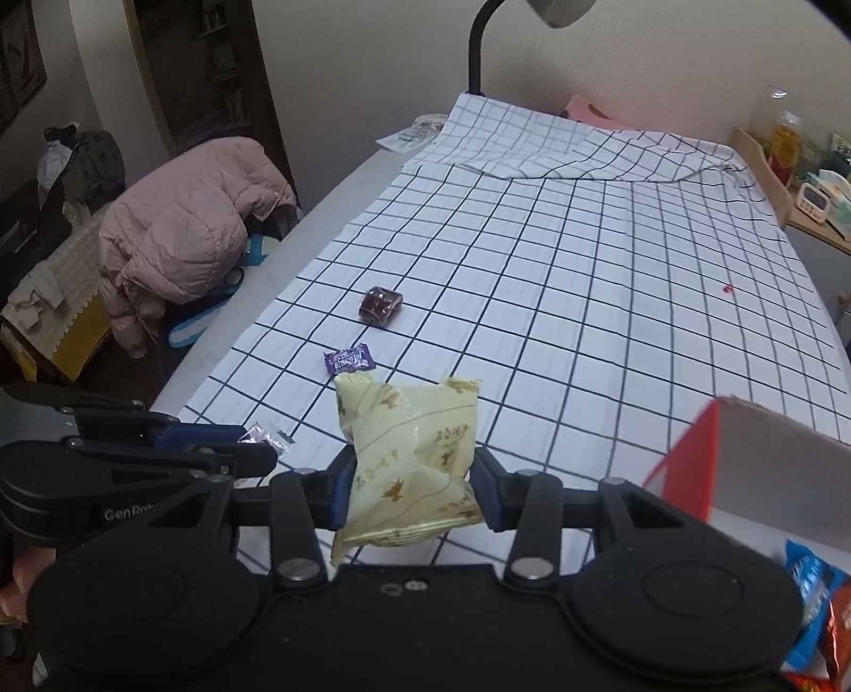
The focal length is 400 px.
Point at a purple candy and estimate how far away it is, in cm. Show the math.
Pixel: (356, 359)
Endpoints: (325, 364), (371, 355)
Size in the image = √((371 - 325)² + (364 - 355)²) = 47 px
Physical size ≈ 4.1 cm
Depth = focal length · physical size / size in the image = 400 · 4.1 / 47 = 34.9 cm
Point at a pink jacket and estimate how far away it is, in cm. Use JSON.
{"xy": [173, 236], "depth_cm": 75.2}
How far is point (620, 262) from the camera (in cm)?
41.7
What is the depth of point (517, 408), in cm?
30.9
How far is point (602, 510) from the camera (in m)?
0.08
